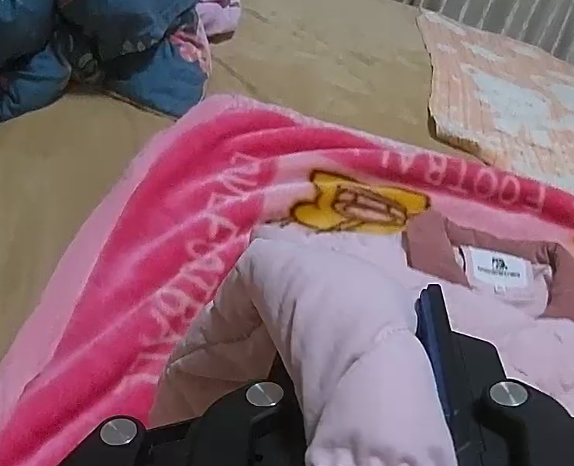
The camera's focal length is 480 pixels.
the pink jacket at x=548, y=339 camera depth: 37.9 cm
